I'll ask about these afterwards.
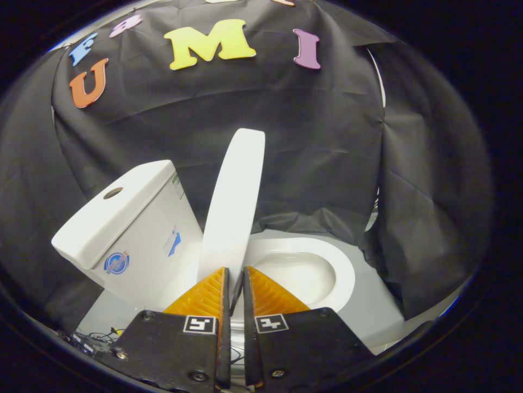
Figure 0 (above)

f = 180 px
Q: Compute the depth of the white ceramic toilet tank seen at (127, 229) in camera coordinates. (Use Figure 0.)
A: Looks like 223mm.
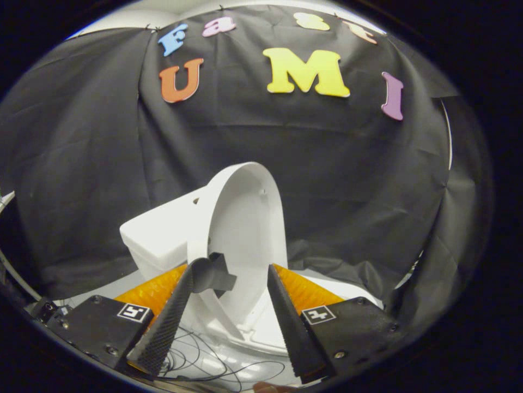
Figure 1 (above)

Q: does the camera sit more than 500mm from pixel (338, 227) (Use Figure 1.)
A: yep
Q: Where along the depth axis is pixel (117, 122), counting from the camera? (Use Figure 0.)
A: Maybe 599mm.
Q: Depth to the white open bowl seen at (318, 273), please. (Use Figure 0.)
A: Around 539mm.
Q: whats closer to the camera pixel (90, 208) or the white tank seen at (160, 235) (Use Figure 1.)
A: It's the white tank seen at (160, 235).
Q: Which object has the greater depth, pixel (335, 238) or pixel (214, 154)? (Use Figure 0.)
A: Pixel (335, 238) is further.
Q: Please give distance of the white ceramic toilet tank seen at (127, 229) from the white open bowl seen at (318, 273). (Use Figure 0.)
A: About 583mm apart.
